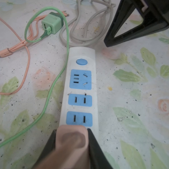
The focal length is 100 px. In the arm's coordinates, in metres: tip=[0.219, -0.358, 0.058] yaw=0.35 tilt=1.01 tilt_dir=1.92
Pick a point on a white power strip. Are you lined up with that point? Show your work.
White power strip: at (80, 90)
Spot straight below the gripper: (71, 136)
Error right in the image: about 0.015 m
Error up in the image: about 0.057 m
Image right, in the arm's axes = (cos(yaw), sin(yaw)) = (cos(0.35), sin(0.35)) = (0.939, 0.343)
Image up, in the arm's axes = (-sin(yaw), cos(yaw)) = (-0.343, 0.939)
Move = error right * image right + error up * image up = 0.015 * (0.939, 0.343) + 0.057 * (-0.343, 0.939) = (-0.005, 0.059) m
Goal = tip + move = (0.219, -0.358) + (-0.005, 0.059) = (0.214, -0.299) m
Distance to move = sqrt((-0.005)^2 + 0.059^2) = 0.059 m
Lined up (within 0.02 m)? 0.059 >= 0.02, so no
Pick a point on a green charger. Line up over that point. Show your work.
Green charger: at (51, 24)
Spot straight below the gripper: (71, 136)
Error right in the image: about -0.047 m
Error up in the image: about 0.228 m
Image right, in the arm's axes = (cos(yaw), sin(yaw)) = (cos(0.35), sin(0.35)) = (0.939, 0.343)
Image up, in the arm's axes = (-sin(yaw), cos(yaw)) = (-0.343, 0.939)
Move = error right * image right + error up * image up = -0.047 * (0.939, 0.343) + 0.228 * (-0.343, 0.939) = (-0.122, 0.198) m
Goal = tip + move = (0.219, -0.358) + (-0.122, 0.198) = (0.097, -0.160) m
Distance to move = sqrt((-0.122)^2 + 0.198^2) = 0.233 m
Lined up already (within 0.02 m)? 0.233 >= 0.02, so no
